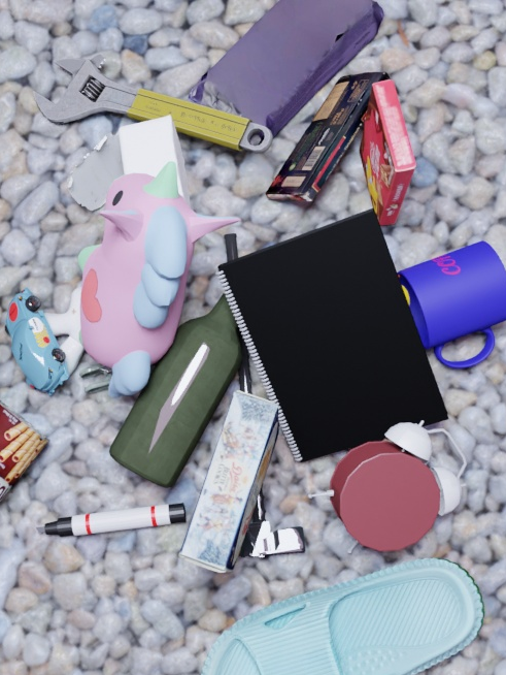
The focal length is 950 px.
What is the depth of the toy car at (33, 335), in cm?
93.7
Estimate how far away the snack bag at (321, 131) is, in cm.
95.1
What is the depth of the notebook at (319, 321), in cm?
85.8
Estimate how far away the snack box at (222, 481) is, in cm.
83.0
